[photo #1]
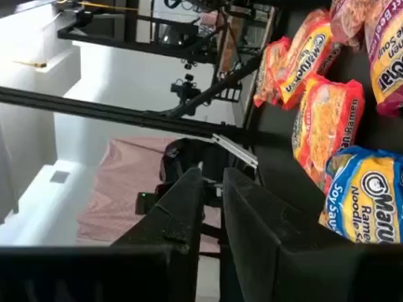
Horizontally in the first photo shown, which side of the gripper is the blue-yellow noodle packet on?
Right
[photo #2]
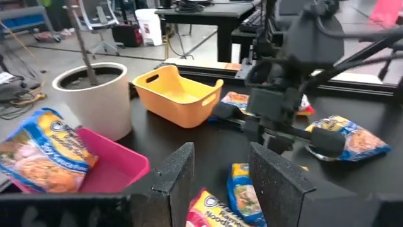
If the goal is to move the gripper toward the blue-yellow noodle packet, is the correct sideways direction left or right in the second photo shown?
Left
